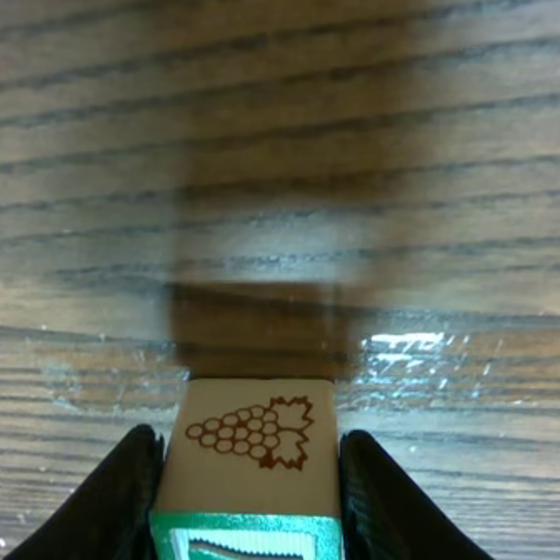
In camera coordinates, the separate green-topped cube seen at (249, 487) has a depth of 8.4cm.
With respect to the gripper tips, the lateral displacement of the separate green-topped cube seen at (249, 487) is 0.2cm to the left.
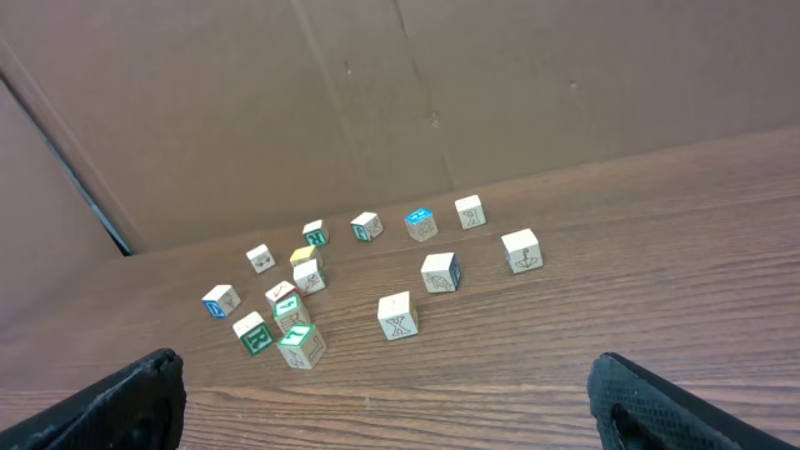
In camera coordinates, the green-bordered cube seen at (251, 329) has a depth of 42.5cm.
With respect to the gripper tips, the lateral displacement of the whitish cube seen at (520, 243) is 11.8cm to the right.
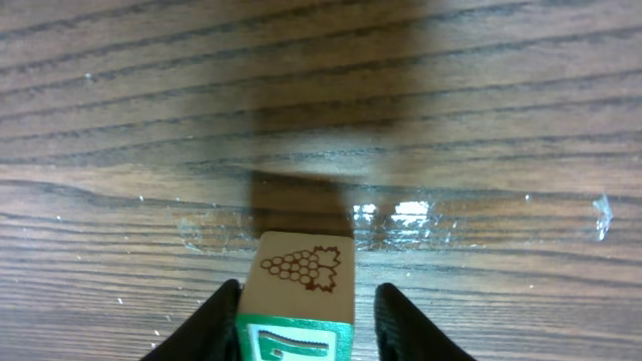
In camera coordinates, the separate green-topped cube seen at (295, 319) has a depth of 7.8cm.
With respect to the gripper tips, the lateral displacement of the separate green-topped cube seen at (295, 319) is 0.5cm to the left.
